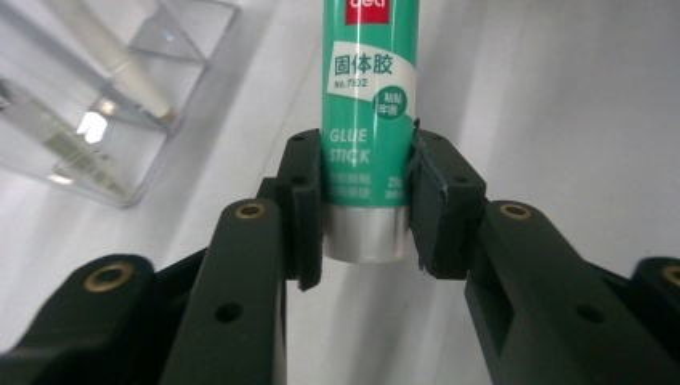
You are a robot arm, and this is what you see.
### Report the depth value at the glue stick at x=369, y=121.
7.6 centimeters

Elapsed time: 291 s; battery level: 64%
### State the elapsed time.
291 s

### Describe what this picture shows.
A black two-fingered gripper holds a green glue stick over a white surface, with a clear plastic container holding pen-like items at the upper left.

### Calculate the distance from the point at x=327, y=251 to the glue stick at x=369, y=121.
3.2 centimeters

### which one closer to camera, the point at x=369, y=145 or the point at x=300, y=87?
The point at x=369, y=145

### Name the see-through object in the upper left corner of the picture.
A clear plastic container

